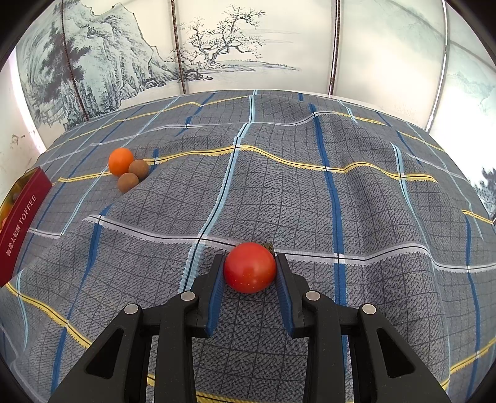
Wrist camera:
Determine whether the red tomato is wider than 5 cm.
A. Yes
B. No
B.
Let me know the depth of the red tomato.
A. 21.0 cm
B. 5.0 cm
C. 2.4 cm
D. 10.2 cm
D.
